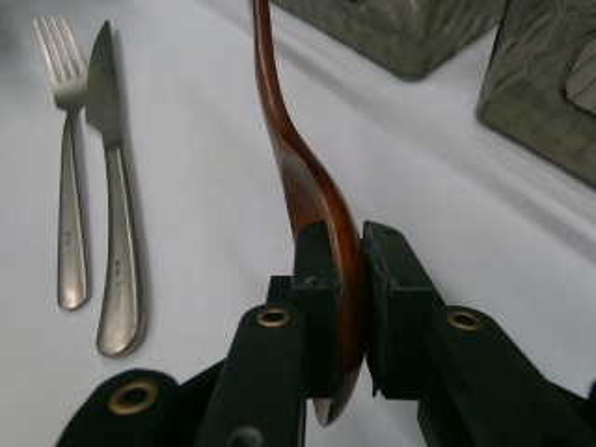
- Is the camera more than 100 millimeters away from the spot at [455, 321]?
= No
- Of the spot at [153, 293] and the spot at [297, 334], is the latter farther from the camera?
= No
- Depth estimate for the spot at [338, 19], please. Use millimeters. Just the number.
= 227
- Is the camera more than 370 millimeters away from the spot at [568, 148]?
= No
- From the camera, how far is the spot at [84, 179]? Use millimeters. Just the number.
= 207
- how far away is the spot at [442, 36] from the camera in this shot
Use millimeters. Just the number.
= 199
